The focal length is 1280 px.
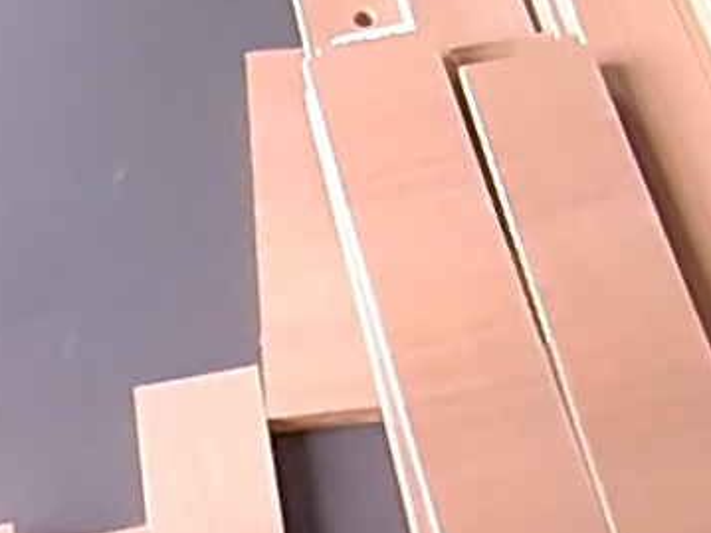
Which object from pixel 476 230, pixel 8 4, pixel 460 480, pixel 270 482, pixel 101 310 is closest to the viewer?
pixel 460 480

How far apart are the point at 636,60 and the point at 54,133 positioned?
13.28 inches

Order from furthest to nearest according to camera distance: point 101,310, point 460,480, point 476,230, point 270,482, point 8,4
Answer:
point 8,4
point 101,310
point 270,482
point 476,230
point 460,480

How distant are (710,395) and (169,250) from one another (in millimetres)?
339

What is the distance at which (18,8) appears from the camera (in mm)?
770

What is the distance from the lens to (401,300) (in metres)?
0.504

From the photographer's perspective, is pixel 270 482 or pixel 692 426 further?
pixel 270 482

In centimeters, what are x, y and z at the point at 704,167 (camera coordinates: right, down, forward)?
(15.4, -4.4, 55.8)

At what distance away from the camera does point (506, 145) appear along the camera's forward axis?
1.760 feet

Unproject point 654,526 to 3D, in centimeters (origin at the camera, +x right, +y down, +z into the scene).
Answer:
(10.5, 9.1, 44.7)

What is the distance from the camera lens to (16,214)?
0.720 metres

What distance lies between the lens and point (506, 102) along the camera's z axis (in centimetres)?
54.8

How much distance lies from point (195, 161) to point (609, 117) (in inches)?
10.53

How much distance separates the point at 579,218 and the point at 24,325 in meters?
0.326

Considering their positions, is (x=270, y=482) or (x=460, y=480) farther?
(x=270, y=482)

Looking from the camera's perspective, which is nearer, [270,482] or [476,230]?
[476,230]

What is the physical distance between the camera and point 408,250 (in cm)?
51.5

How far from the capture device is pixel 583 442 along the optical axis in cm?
46.2

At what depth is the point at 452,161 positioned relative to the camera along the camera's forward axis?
1.746ft

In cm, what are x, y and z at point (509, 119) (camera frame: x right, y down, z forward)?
(6.6, -6.3, 54.3)

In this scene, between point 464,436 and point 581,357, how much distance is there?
0.056m

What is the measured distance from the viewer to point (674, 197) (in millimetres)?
549

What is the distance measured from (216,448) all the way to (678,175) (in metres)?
0.248
